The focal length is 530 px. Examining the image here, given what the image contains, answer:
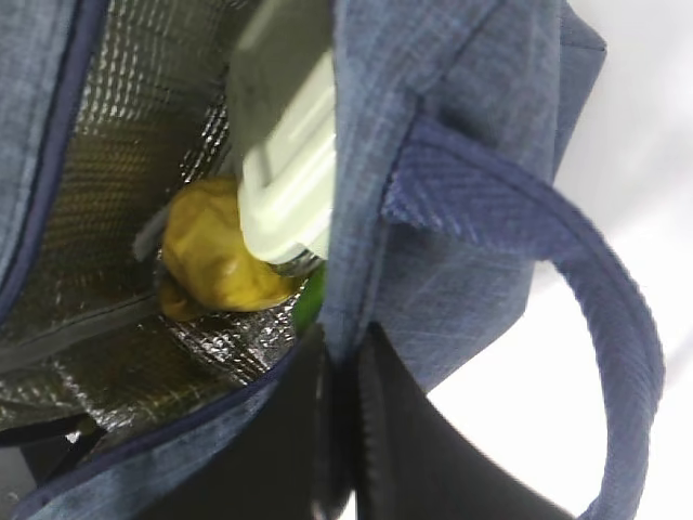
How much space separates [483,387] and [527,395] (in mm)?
21

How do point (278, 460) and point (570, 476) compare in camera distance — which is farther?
point (570, 476)

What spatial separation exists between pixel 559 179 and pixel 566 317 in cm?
6.1

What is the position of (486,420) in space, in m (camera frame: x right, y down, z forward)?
(0.066, 0.087, 0.258)

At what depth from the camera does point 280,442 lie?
7.3 centimetres

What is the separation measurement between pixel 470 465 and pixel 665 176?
19.3cm

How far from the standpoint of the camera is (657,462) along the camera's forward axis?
220mm

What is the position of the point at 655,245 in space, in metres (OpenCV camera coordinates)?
(0.125, 0.002, 0.218)

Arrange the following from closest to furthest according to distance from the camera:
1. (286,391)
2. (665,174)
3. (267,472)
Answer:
(267,472) < (286,391) < (665,174)

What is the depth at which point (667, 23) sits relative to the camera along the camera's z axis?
21.4 cm

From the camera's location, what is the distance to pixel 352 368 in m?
0.099

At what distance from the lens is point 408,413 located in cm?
8.1

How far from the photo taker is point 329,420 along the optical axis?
8.6cm

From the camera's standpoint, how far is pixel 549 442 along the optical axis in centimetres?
24.3

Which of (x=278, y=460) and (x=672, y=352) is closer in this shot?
(x=278, y=460)

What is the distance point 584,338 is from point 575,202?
0.060 metres

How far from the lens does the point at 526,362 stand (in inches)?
9.72
